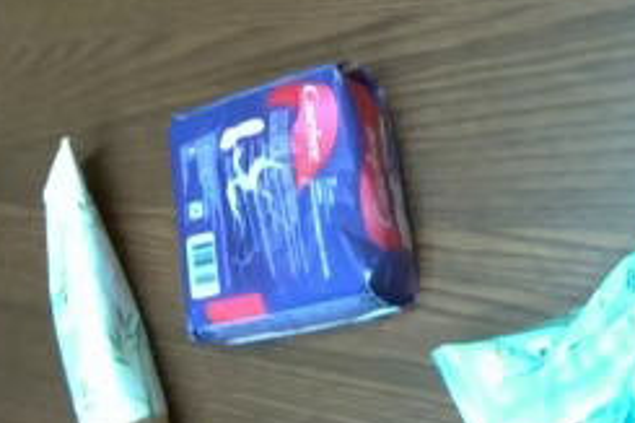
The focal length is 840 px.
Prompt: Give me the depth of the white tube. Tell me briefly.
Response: Depth: 47.8 centimeters.

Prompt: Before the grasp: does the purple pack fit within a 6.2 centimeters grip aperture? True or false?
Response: false

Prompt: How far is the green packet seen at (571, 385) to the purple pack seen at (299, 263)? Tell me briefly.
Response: 13.9 centimeters

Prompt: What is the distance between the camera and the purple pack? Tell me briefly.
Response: That's 42.2 centimeters.

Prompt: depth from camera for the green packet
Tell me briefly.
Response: Its depth is about 37.5 centimeters.

